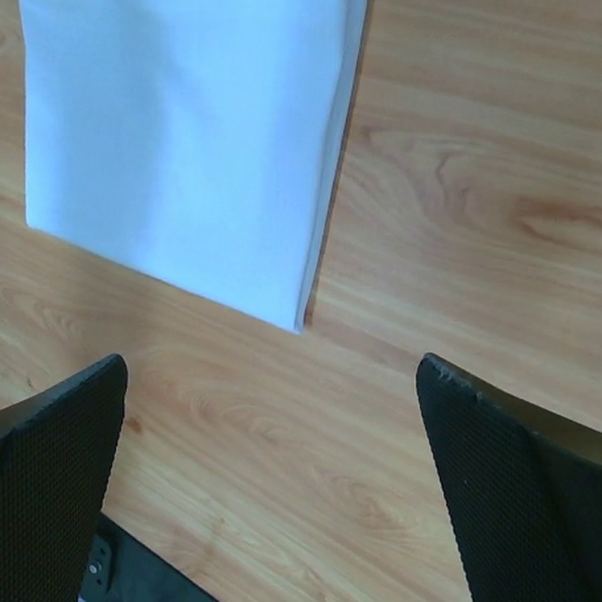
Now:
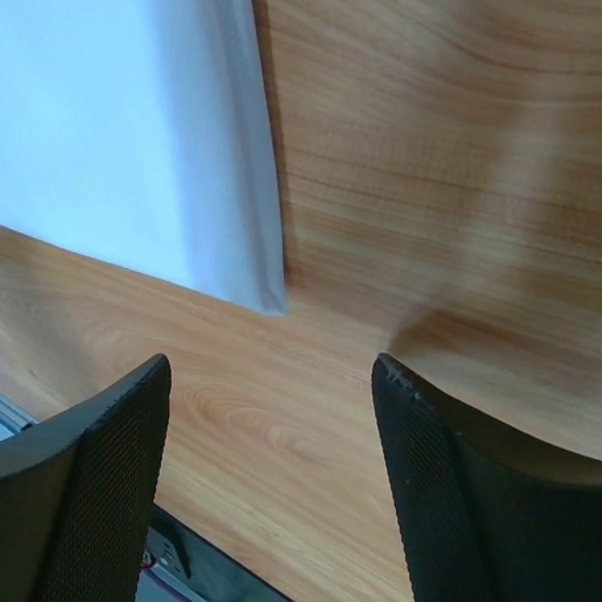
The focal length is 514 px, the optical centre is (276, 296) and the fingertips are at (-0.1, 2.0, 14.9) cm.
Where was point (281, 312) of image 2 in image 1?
[300, 332]
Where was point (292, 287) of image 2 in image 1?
[307, 323]
